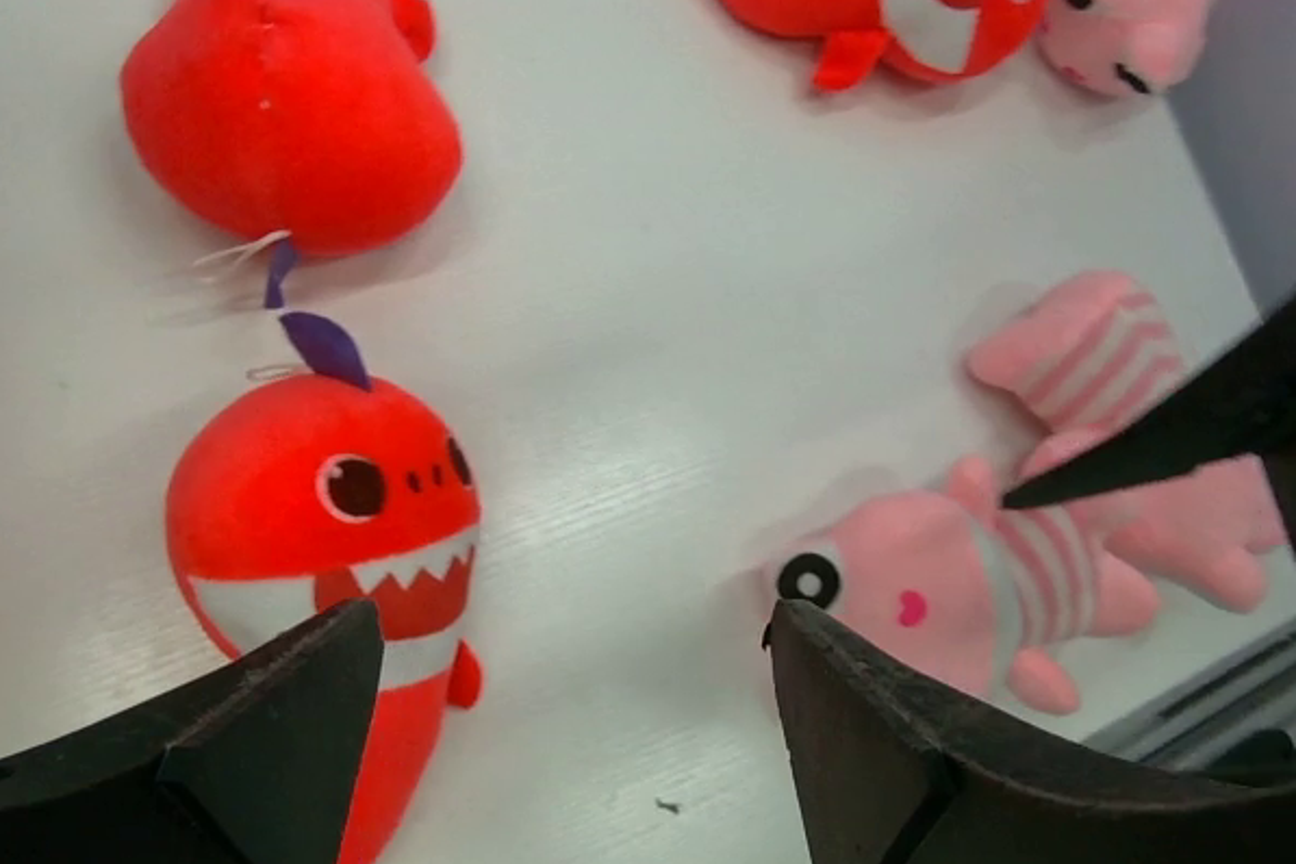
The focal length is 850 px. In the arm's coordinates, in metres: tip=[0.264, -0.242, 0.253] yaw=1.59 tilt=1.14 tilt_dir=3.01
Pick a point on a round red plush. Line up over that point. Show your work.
Round red plush: pixel (285, 109)
Spot straight below the gripper: (445, 671)
Error right in the image ≈ -0.070 m
Error up in the image ≈ 0.200 m
Image right, in the arm's axes = (cos(yaw), sin(yaw)) = (cos(1.59), sin(1.59)) = (-0.019, 1.000)
Image up, in the arm's axes = (-sin(yaw), cos(yaw)) = (-1.000, -0.019)
Move = error right × image right + error up × image up = -0.070 × (-0.019, 1.000) + 0.200 × (-1.000, -0.019) = (-0.199, -0.074) m
New position = tip + move = (0.264, -0.242) + (-0.199, -0.074) = (0.065, -0.316) m
Length of the move = √((-0.199)² + (-0.074)²) = 0.212 m
Lined up already (within 0.02 m)? 0.212 ≥ 0.02, so no
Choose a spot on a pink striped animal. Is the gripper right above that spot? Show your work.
Pink striped animal: pixel (960, 585)
Spot straight below the gripper: (445, 671)
Error right in the image ≈ 0.223 m
Error up in the image ≈ 0.038 m
Image right, in the arm's axes = (cos(yaw), sin(yaw)) = (cos(1.59), sin(1.59)) = (-0.019, 1.000)
Image up, in the arm's axes = (-sin(yaw), cos(yaw)) = (-1.000, -0.019)
Move = error right × image right + error up × image up = 0.223 × (-0.019, 1.000) + 0.038 × (-1.000, -0.019) = (-0.042, 0.222) m
New position = tip + move = (0.264, -0.242) + (-0.042, 0.222) = (0.222, -0.020) m
Length of the move = √((-0.042)² + 0.222²) = 0.226 m
Lined up (within 0.02 m)? 0.226 ≥ 0.02, so no
